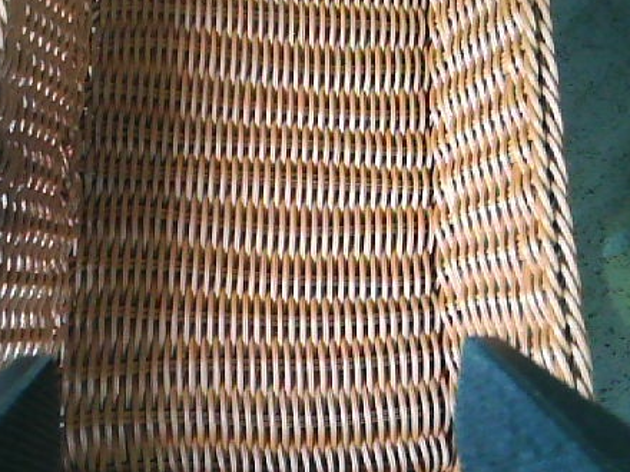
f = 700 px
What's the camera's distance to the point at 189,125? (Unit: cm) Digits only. 33
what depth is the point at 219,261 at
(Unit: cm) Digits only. 32
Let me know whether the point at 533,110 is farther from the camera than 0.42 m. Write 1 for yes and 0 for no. 0
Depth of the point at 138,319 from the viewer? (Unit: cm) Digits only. 31
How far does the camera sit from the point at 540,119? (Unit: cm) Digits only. 30
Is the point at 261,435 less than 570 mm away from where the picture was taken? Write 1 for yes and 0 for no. 1
